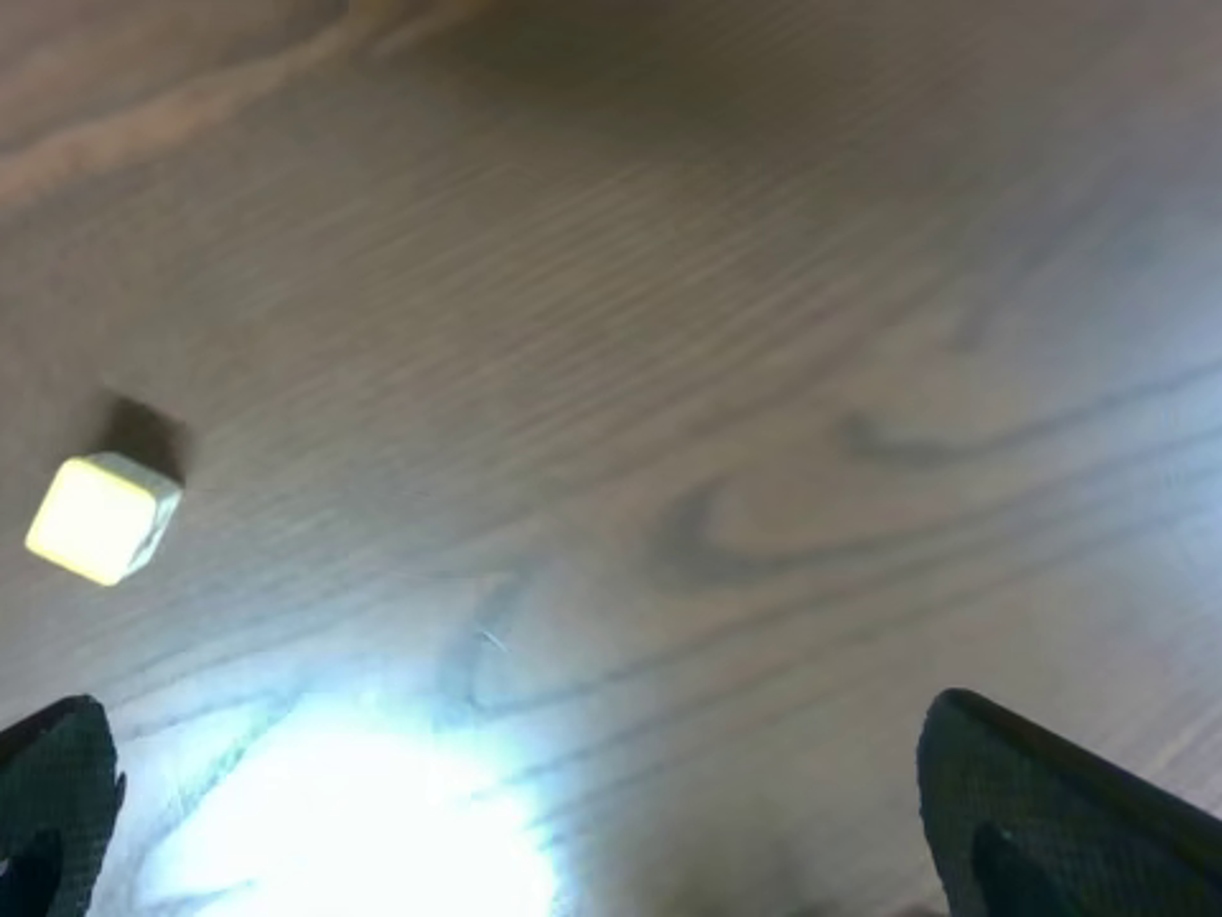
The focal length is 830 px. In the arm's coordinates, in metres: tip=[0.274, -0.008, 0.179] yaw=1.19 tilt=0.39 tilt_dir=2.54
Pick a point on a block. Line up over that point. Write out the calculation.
Block: at (100, 520)
Spot straight below the gripper: (455, 528)
Gap right in the picture ≈ -0.108 m
Gap up in the picture ≈ 0.006 m
Picture right, in the arm's axes = (cos(yaw), sin(yaw)) = (cos(1.19), sin(1.19)) = (0.372, 0.928)
Picture up, in the arm's axes = (-sin(yaw), cos(yaw)) = (-0.928, 0.372)
Move = gap right × picture right + gap up × picture up = -0.108 × (0.372, 0.928) + 0.006 × (-0.928, 0.372) = (-0.046, -0.098) m
New position = tip + move = (0.274, -0.008) + (-0.046, -0.098) = (0.228, -0.106) m
Length of the move = √((-0.046)² + (-0.098)²) = 0.108 m
Lined up already (within 0.02 m)? 0.108 ≥ 0.02, so no
